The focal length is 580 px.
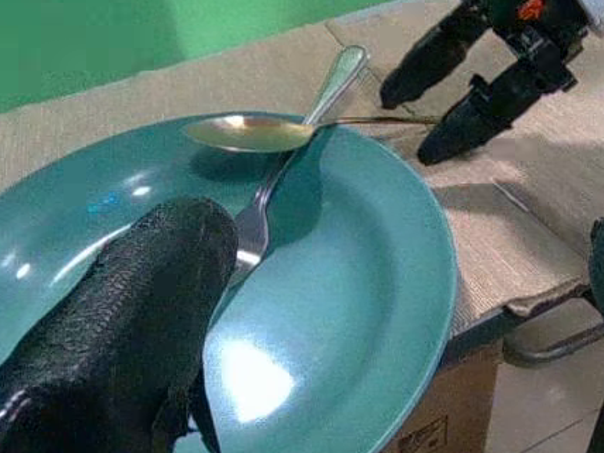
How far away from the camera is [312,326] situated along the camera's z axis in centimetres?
24.2

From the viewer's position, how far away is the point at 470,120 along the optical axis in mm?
281

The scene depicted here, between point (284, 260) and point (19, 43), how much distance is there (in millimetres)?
287

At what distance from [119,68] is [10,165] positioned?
11.8cm

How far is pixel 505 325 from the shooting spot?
0.236 m

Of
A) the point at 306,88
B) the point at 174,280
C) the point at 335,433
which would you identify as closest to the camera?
the point at 174,280

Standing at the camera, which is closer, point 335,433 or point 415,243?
point 335,433

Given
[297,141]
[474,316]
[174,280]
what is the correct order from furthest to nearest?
[297,141], [474,316], [174,280]

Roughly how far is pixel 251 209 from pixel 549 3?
0.166m

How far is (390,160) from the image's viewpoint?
271 millimetres

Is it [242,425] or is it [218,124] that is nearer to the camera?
[242,425]

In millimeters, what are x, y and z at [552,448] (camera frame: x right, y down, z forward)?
(366, 324, 833)

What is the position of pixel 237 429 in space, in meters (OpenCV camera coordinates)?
(-0.022, 0.072, 0.215)

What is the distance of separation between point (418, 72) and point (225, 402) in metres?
0.209

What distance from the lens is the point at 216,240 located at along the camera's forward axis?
0.309 feet

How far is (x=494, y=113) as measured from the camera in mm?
272

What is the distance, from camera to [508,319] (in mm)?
236

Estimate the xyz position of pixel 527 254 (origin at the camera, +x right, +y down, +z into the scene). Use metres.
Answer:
(0.103, 0.013, 0.257)

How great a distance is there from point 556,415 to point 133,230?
921mm

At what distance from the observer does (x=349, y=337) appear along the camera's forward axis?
232 mm

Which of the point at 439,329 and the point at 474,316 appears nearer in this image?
the point at 439,329

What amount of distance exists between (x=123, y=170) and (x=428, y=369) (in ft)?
0.619

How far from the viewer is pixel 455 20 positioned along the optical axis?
0.974ft
